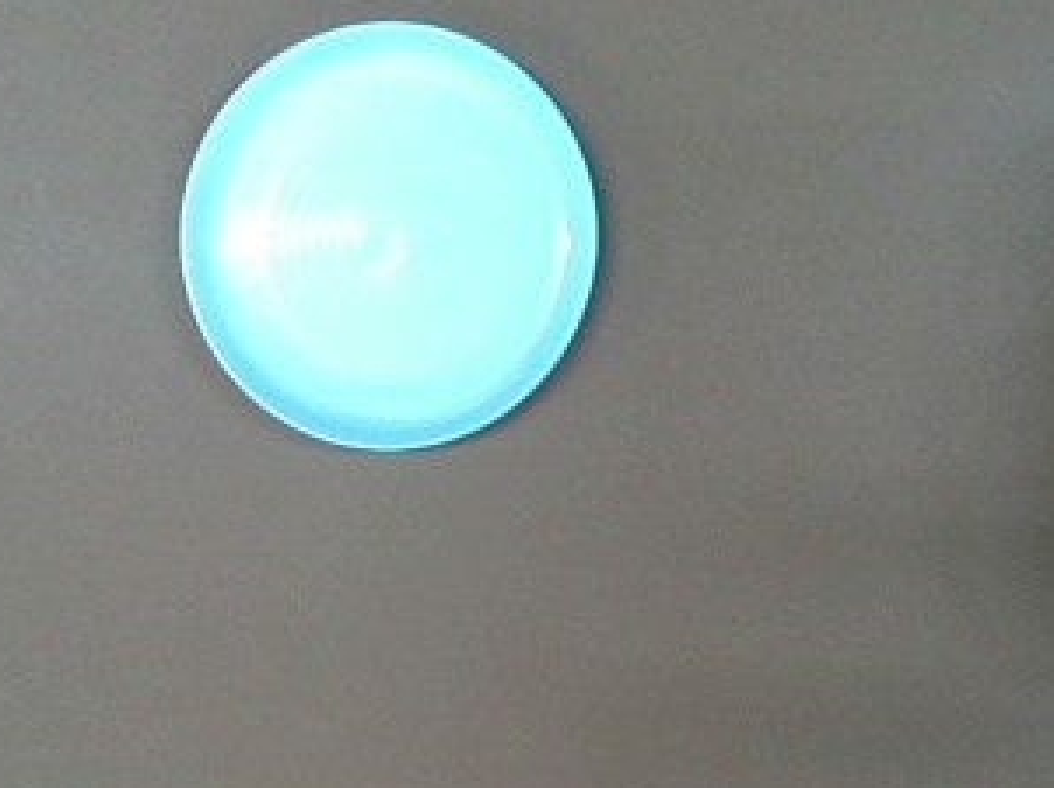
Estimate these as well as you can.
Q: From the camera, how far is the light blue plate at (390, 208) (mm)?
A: 615 mm
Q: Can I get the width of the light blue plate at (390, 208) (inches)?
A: 7.4 in
